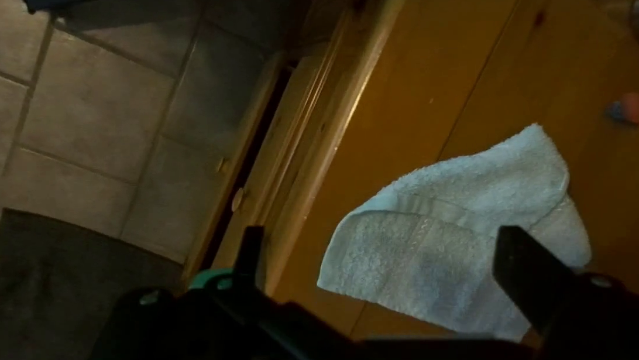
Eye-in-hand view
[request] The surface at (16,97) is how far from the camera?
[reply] around 104.7 cm
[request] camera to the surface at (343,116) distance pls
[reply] around 32.6 cm
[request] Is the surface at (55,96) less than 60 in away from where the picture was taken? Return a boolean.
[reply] true
